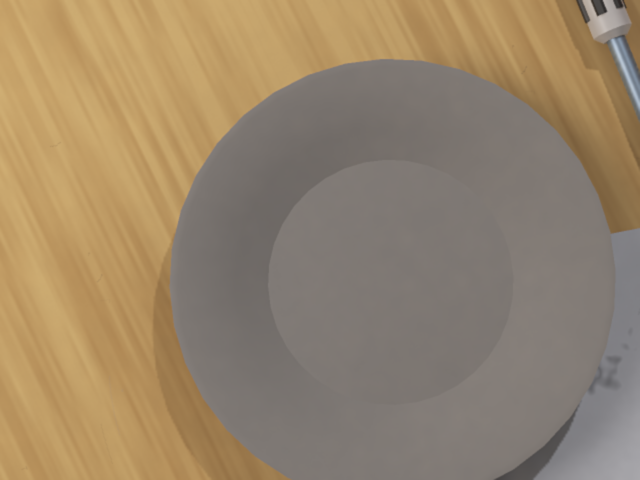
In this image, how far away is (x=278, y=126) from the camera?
2.060 ft

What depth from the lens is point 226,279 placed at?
628 millimetres

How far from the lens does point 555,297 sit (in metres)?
0.63

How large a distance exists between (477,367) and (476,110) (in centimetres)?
10.1

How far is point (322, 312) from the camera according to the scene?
634 millimetres

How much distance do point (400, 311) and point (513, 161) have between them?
0.07 m

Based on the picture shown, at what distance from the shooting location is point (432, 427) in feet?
2.05

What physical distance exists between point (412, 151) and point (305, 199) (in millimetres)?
47

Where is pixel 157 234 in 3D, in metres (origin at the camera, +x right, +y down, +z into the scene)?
(-0.065, -0.002, 0.642)

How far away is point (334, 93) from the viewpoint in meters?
0.63

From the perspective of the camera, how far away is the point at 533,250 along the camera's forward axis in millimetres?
632

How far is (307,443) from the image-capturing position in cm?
61.9

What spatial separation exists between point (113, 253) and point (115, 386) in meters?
0.05

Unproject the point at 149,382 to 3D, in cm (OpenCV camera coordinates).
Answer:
(-6.8, 5.6, 63.6)
